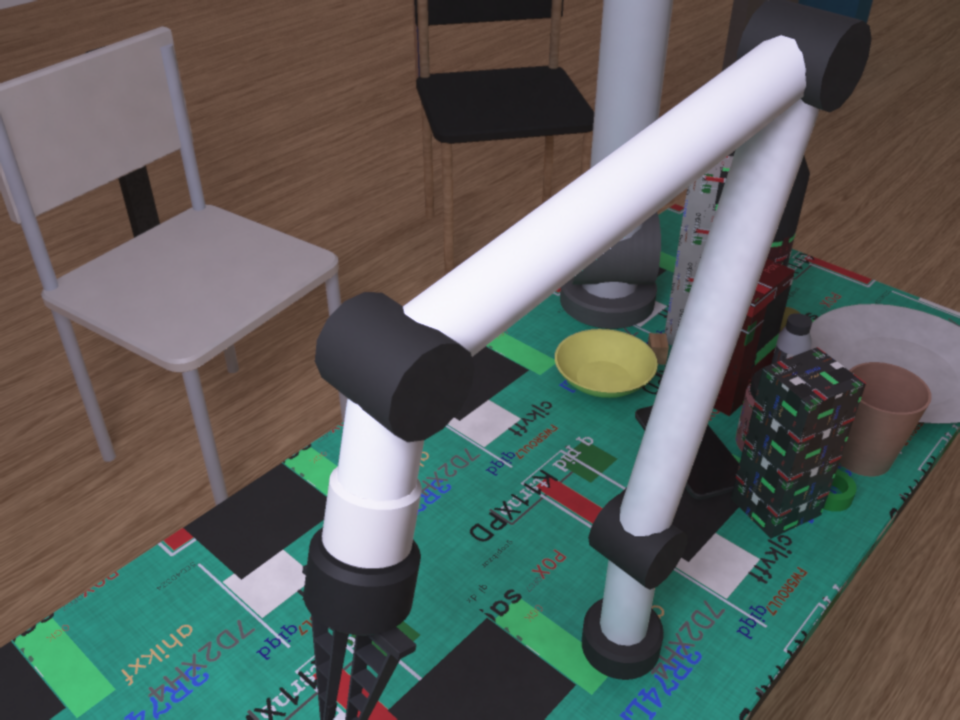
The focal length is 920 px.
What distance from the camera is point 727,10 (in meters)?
4.543

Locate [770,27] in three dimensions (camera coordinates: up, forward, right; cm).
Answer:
(21.2, 58.8, 18.5)

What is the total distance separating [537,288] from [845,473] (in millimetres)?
690

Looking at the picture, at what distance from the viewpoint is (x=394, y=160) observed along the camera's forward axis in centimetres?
324.6

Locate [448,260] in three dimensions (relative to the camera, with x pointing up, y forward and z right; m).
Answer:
(0.278, 2.579, -0.088)

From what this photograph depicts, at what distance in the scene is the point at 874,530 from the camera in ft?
3.298

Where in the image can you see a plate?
[898, 345]

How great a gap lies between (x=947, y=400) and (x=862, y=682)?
0.703m

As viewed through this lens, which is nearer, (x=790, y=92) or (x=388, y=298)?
(x=388, y=298)

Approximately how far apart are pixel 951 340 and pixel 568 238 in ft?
3.136

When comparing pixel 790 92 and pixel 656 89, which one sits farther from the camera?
pixel 656 89

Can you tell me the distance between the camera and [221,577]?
95.4 cm

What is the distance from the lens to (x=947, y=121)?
11.531 feet

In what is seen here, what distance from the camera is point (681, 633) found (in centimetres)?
90.1

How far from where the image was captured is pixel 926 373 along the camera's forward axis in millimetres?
1212

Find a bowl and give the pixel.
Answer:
[605, 362]

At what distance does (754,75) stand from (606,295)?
73.4 centimetres

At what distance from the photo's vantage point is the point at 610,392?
113.4 cm

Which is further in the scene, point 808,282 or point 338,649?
point 808,282
